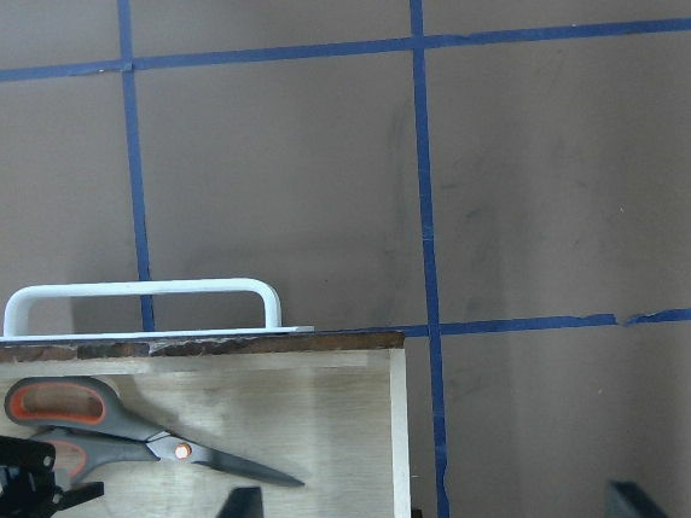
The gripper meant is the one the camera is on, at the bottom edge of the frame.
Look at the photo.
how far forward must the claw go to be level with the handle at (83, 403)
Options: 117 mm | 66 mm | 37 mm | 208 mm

208 mm

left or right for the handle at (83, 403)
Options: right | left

left

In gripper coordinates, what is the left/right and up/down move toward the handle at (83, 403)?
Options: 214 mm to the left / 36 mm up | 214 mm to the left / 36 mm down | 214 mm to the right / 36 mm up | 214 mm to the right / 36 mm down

214 mm to the left / 36 mm down

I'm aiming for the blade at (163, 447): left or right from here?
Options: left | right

left

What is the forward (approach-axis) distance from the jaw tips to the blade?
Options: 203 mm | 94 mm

203 mm

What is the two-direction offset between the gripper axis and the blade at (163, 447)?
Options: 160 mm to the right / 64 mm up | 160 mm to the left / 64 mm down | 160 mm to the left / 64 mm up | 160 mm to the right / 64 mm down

160 mm to the left / 64 mm down

